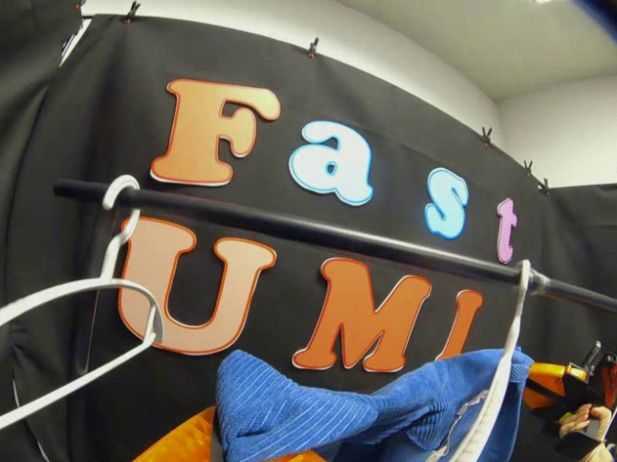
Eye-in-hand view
Operator: Need depth of the spot at (392, 295) from the camera.
Robot: 772 millimetres
Operator: Quick one: depth of the spot at (407, 209)?
Robot: 829 millimetres
Operator: What's the length of the vector from the spot at (22, 380) to the spot at (22, 70)?
Robot: 808 millimetres
Operator: Work out how far the spot at (23, 444) is from the spot at (392, 295).
Robot: 1070 millimetres
Operator: What is the depth value of the spot at (276, 218)?
Robot: 209 millimetres
Operator: How long would a straight line from the spot at (24, 328) to the spot at (407, 209) be?
Robot: 1009 millimetres
Operator: Checking: how far is the spot at (22, 70) from my camera right now?
Robot: 354 millimetres
Operator: How far off is the spot at (23, 444) from whoever took this picture?
Robot: 335 millimetres
